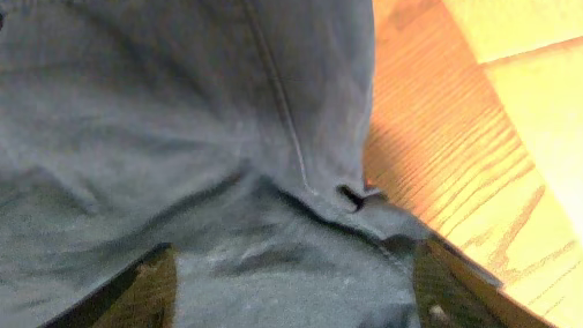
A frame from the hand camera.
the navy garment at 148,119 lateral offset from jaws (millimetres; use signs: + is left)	+67
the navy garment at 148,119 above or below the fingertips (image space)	above
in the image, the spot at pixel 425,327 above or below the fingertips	below
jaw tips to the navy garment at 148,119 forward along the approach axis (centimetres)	8.8
